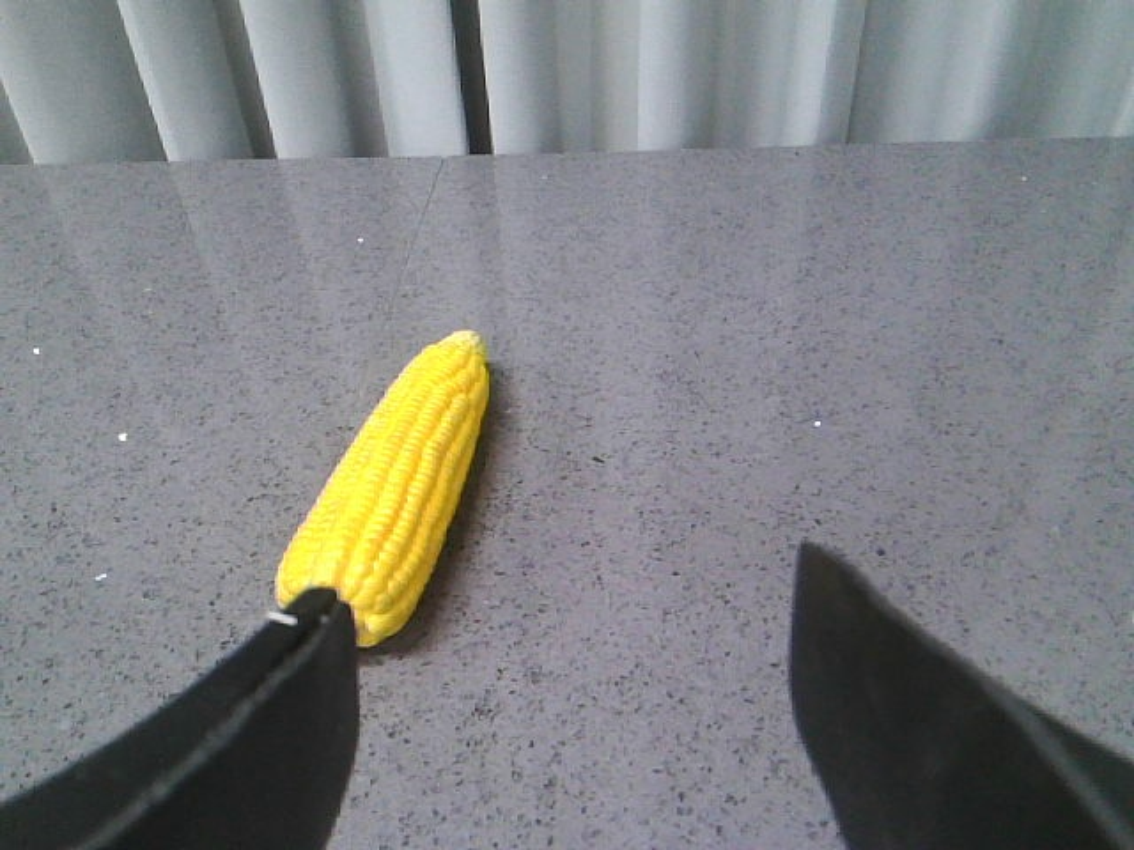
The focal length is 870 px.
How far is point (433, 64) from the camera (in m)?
0.647
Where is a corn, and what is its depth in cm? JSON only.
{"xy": [367, 540], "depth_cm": 30.3}
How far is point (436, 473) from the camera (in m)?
0.340
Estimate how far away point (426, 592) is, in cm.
34.3
